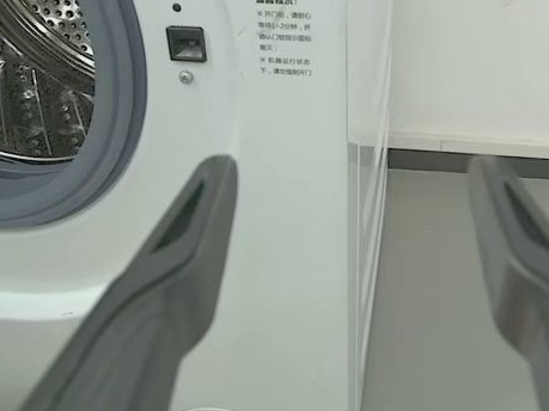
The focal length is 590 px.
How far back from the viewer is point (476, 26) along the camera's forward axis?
0.86 m

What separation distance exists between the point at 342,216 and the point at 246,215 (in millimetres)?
64

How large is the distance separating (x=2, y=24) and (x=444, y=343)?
2.284 ft

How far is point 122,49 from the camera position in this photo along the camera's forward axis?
368 millimetres

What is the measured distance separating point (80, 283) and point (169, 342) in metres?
0.46

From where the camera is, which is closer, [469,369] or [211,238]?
[211,238]

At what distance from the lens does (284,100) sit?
1.123 feet

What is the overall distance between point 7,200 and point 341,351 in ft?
0.93

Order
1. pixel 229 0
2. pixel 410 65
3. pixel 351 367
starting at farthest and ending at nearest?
1. pixel 410 65
2. pixel 351 367
3. pixel 229 0

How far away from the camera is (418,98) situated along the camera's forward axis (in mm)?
966

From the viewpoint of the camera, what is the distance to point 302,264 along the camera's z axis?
16.64 inches

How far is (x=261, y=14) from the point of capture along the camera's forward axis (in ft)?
1.02

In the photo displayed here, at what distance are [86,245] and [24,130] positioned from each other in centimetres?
32.3

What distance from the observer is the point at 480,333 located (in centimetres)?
75.6

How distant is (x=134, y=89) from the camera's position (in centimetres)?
38.9

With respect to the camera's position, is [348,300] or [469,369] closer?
[348,300]

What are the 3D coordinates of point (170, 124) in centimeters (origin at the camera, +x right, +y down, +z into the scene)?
(-6.9, -5.4, 39.8)

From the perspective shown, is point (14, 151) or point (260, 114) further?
point (14, 151)

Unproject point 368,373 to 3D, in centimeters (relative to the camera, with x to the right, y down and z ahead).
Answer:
(11.5, 20.2, 73.2)

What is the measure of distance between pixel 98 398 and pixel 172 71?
0.32 m

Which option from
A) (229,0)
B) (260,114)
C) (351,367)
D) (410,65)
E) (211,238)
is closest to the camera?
(211,238)

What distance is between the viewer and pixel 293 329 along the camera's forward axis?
468 millimetres

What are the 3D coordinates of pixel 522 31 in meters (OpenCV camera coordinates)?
(0.376, -0.265, 0.845)
